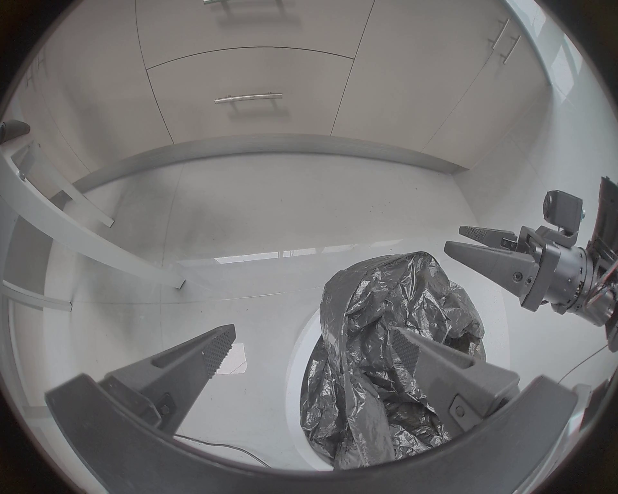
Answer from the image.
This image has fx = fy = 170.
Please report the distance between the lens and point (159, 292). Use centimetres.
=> 30.5 cm.
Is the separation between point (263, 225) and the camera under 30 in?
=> Yes.
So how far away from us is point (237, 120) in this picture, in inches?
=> 13.6 in.
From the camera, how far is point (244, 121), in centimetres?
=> 35.2 cm.
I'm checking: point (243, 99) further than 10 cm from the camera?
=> Yes.
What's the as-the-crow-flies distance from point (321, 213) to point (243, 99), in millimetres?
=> 349 mm.
